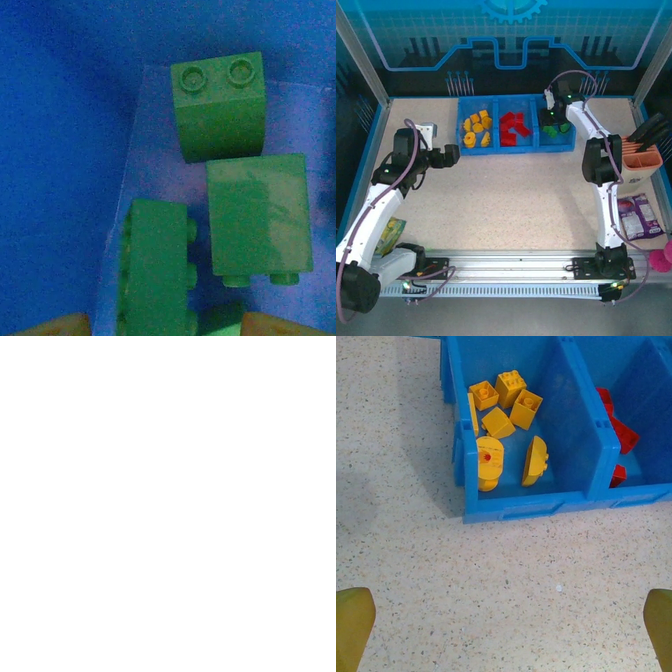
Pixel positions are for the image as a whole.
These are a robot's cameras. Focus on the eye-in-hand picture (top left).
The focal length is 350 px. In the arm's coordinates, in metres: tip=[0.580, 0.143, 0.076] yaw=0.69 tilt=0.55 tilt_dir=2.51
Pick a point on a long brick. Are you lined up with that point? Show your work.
Long brick: at (151, 287)
Spot straight below the gripper: (169, 321)
Error right in the picture ≈ -0.006 m
Error up in the picture ≈ 0.010 m
Picture right, in the arm's axes = (cos(yaw), sin(yaw)) = (cos(0.69), sin(0.69)) = (0.771, 0.637)
Picture up, in the arm's axes = (-sin(yaw), cos(yaw)) = (-0.637, 0.771)
Move = error right * picture right + error up * picture up = -0.006 * (0.771, 0.637) + 0.010 * (-0.637, 0.771) = (-0.011, 0.004) m
New position = tip + move = (0.580, 0.143) + (-0.011, 0.004) = (0.569, 0.147) m
Length of the move = sqrt((-0.011)^2 + 0.004^2) = 0.012 m
Lined up (within 0.02 m)? 0.012 < 0.02, so yes
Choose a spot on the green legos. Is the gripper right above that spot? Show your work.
Green legos: at (258, 214)
Spot straight below the gripper: (169, 321)
Error right in the picture ≈ 0.028 m
Error up in the picture ≈ 0.032 m
Picture right, in the arm's axes = (cos(yaw), sin(yaw)) = (cos(0.69), sin(0.69)) = (0.771, 0.637)
Picture up, in the arm's axes = (-sin(yaw), cos(yaw)) = (-0.637, 0.771)
Move = error right * picture right + error up * picture up = 0.028 * (0.771, 0.637) + 0.032 * (-0.637, 0.771) = (0.001, 0.043) m
New position = tip + move = (0.580, 0.143) + (0.001, 0.043) = (0.581, 0.186) m
Length of the move = sqrt(0.001^2 + 0.043^2) = 0.043 m
Lined up (within 0.02 m)? 0.043 >= 0.02, so no
